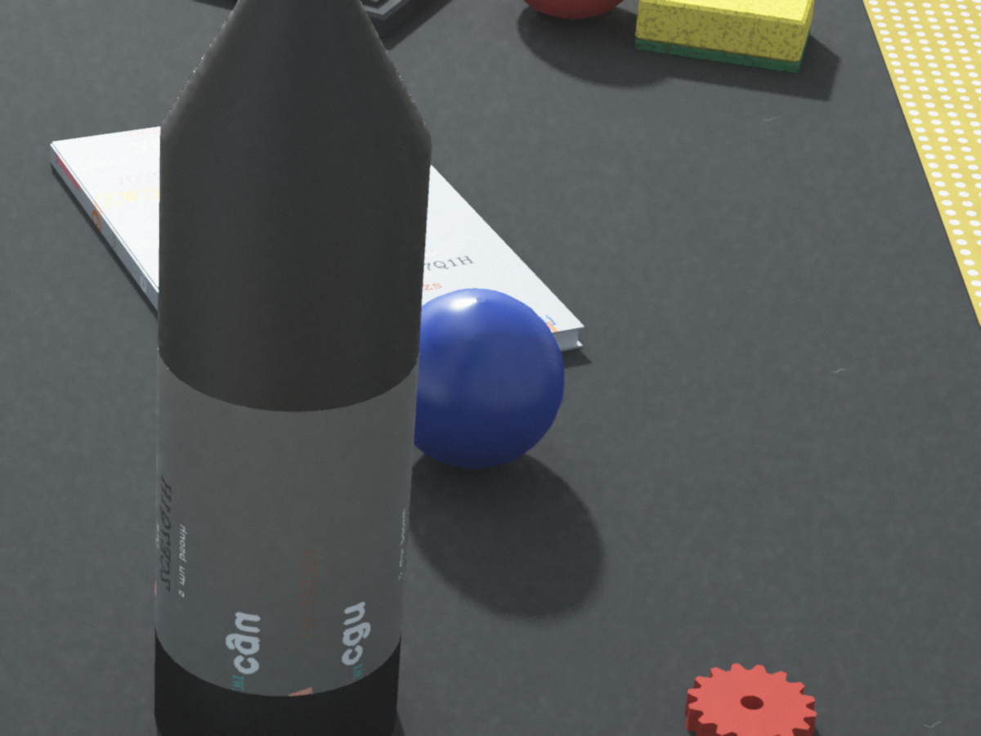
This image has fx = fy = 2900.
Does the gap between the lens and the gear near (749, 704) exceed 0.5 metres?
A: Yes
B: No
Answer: A
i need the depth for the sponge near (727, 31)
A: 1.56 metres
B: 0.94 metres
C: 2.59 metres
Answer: A
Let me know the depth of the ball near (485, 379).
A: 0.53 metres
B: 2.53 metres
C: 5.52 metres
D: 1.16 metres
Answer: D
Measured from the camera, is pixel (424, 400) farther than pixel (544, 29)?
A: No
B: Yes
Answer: A
